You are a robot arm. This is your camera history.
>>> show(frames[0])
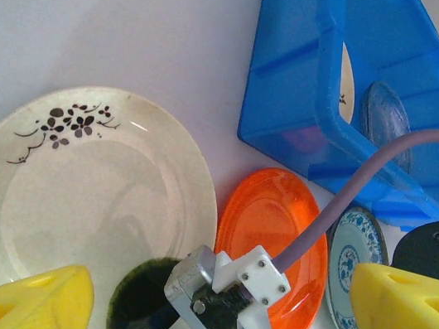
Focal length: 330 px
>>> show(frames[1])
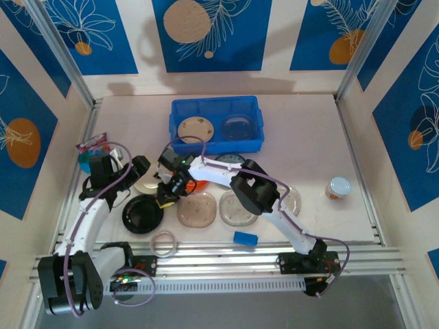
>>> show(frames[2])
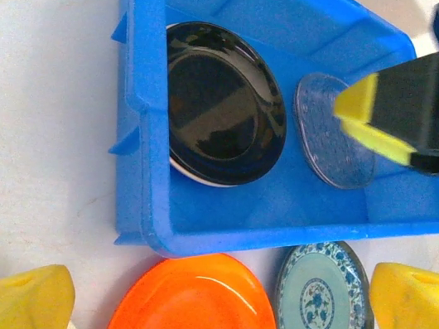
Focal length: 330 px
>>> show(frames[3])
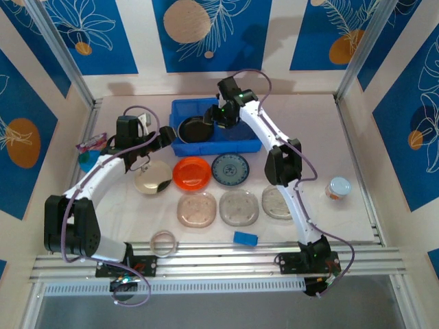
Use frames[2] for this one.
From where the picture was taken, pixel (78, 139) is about 23.6cm away.
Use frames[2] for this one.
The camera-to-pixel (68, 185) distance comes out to 22.5cm.
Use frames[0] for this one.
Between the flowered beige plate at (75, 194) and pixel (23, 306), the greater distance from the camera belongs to the flowered beige plate at (75, 194).
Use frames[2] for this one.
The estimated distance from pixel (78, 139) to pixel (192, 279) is 13.5cm.
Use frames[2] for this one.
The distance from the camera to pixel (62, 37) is 24.6cm.
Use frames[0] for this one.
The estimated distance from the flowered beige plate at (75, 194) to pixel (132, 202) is 3.6cm.
